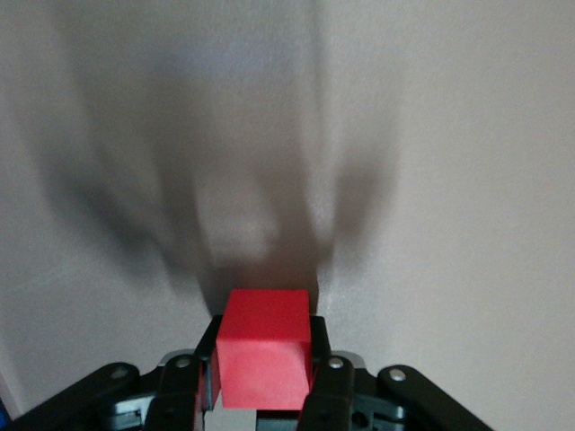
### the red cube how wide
~34 millimetres

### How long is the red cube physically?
~48 millimetres

